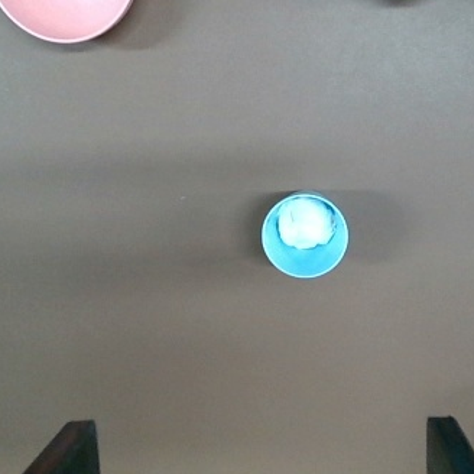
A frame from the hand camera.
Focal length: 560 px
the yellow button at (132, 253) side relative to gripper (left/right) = Not visible.
the cup ahead of fingertips along the gripper's pointing direction (mm) = 394
